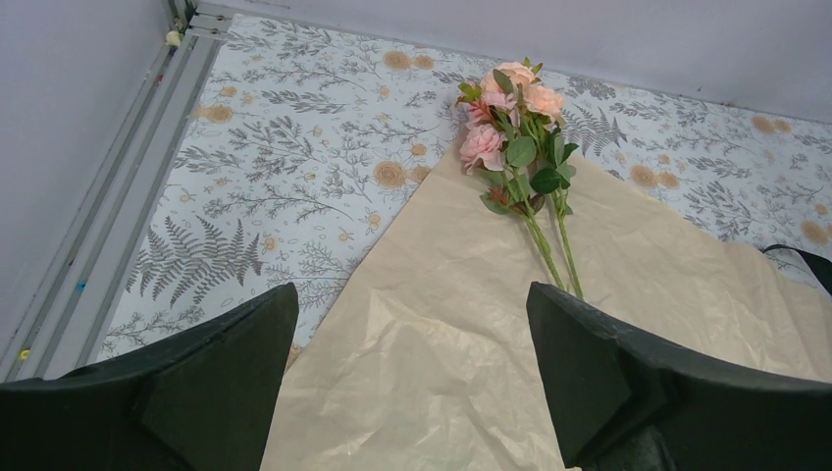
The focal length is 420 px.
<question>Is the fingertip distance to the paper located at <411, 392> shorter than 50 centimetres?</question>
<answer>yes</answer>
